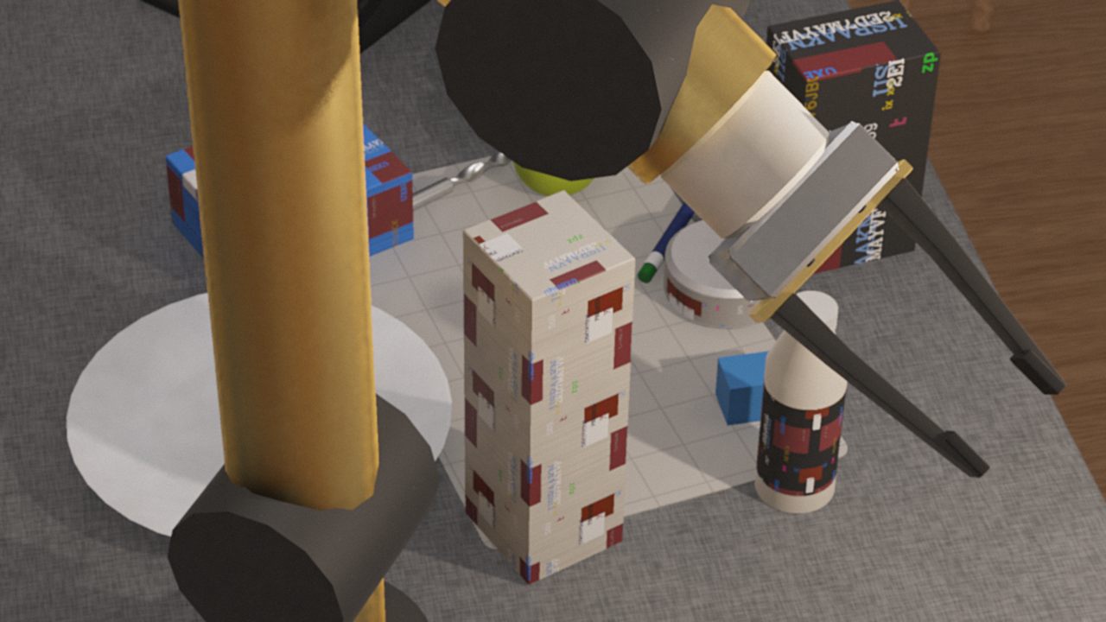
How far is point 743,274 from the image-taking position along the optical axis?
1207 millimetres

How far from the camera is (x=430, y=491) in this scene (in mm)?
1515

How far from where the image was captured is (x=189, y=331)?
1.812m

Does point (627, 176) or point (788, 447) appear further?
point (627, 176)

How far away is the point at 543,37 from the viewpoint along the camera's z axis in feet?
3.825

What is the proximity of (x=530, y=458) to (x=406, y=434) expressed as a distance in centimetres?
11.4

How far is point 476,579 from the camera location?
166.4 cm

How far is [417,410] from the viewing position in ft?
5.763

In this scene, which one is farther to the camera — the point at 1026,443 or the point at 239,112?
the point at 1026,443

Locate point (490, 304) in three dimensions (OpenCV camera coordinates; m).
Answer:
(-0.036, -0.004, 1.559)

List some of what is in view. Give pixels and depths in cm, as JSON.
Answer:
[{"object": "box", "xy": [546, 383], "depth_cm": 155.8}]

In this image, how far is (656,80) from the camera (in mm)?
1154

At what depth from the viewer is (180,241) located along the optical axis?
6.250 feet

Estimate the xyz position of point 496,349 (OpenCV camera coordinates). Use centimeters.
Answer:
(-3.3, 2.2, 157.5)

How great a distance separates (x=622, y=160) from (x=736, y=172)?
51 mm

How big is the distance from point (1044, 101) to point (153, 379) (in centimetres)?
197.1

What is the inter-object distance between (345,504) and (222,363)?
11.0cm

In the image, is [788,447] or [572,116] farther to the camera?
[788,447]
